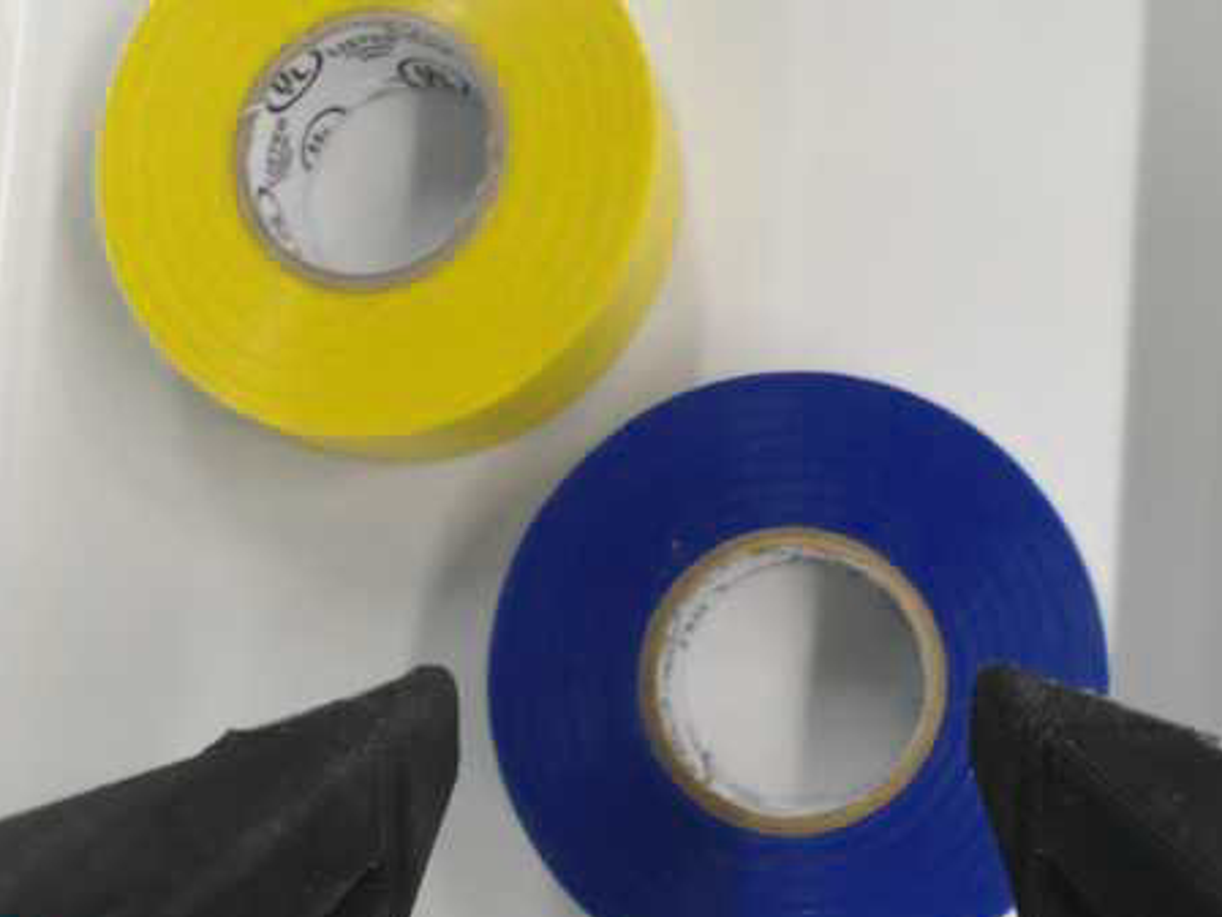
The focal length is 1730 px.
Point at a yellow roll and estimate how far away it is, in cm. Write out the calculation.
Position in the image: (428, 360)
Edge pixels: (104, 228), (673, 228)
Apparent span = 673 - 104 = 569 px
Physical span ≈ 7.5 cm
Depth = focal length × physical span / apparent span = 1730 × 7.5 / 569 = 22.8 cm
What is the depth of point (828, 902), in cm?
20.7
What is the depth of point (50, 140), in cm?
25.3
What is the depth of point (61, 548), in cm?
24.8
